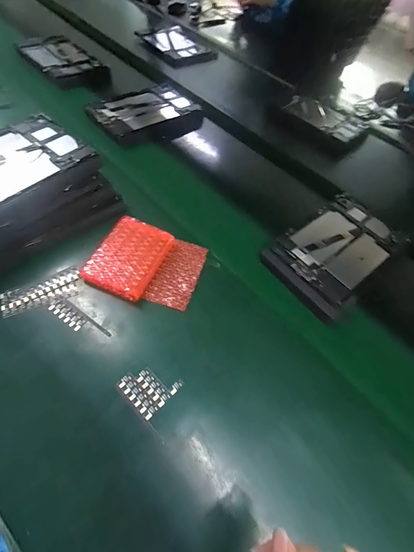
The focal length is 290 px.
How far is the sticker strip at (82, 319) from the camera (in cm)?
40.1
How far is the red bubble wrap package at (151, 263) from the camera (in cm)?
44.3
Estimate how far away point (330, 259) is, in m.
0.49
